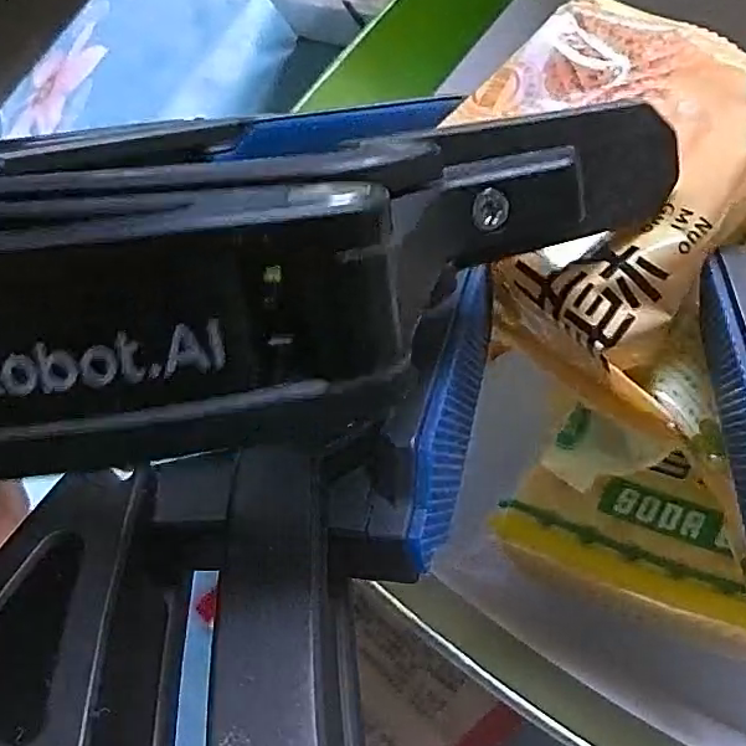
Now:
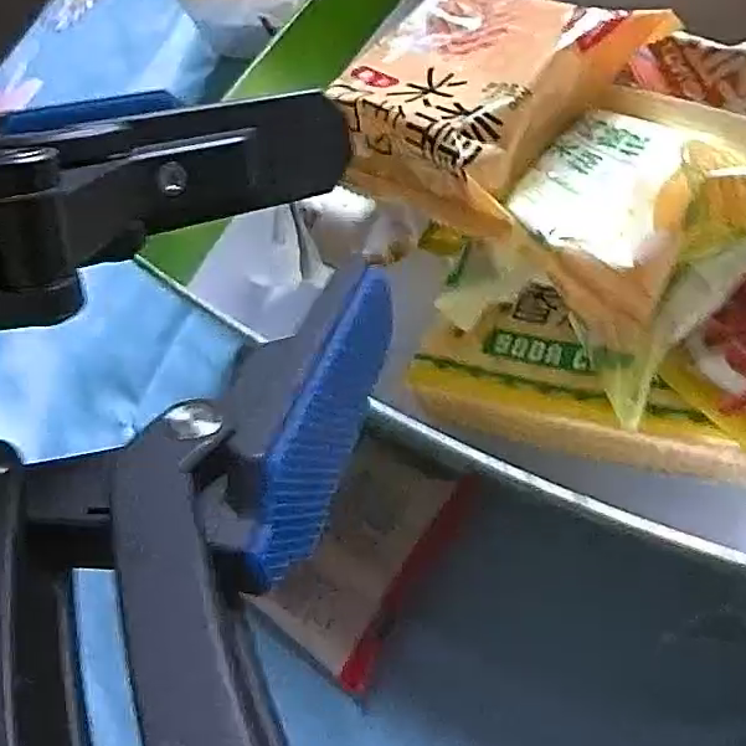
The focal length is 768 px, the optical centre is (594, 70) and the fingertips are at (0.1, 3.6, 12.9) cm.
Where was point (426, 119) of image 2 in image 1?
[551, 268]
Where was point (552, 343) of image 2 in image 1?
[692, 508]
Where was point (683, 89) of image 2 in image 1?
out of view
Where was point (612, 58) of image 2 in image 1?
out of view
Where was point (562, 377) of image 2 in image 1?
[700, 558]
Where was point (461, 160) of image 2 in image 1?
[601, 338]
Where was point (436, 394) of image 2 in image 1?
[531, 554]
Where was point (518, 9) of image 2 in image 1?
[677, 55]
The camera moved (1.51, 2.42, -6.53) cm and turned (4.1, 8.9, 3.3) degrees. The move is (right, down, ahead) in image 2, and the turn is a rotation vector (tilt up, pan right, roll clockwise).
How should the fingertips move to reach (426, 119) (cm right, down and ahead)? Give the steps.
In image 1: (551, 268)
Lens distortion: small
Without the rotation = (551, 268) rotated by (-4.1, -8.9, -3.3) degrees = (441, 338)
Shift in y = 338 - 119 = 219 px
Pixels from centre = 338 - 70 = 268 px
Depth = (focal length * move down - pixels from centre * move ahead) / shift = (768 * 2.42 - 268 * (-6.53)) / 219 = (1858.56 - (-1750.04)) / 219 = 3608.6 / 219 = 16.5 cm
Right of the camera = (x - centre x) * depth / focal length = (426 - 594) * 16.5 / 768 = -3.6 cm
Down from the camera = (y - centre y) * depth / focal length = (119 - 70) * 16.5 / 768 = 1.1 cm
From the fingertips = (right, down, depth) - fingertips = (-3.6, 1.1, 16.5) - (0.1, 3.6, 12.9) = (-3.7, -2.5, 3.6) cm
Between the fingers? no
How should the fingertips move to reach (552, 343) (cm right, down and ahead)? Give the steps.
In image 1: (692, 508)
Lens distortion: too large to triangulate
Depth by eye ~ 19.7 cm
Right of the camera ~ -1.1 cm
Down from the camera ~ 7.3 cm
From the fingertips = (right, down, depth) - fingertips = (-1.1, 7.3, 19.7) - (0.1, 3.6, 12.9) = (-1.2, 3.7, 6.8) cm
Between the fingers? no
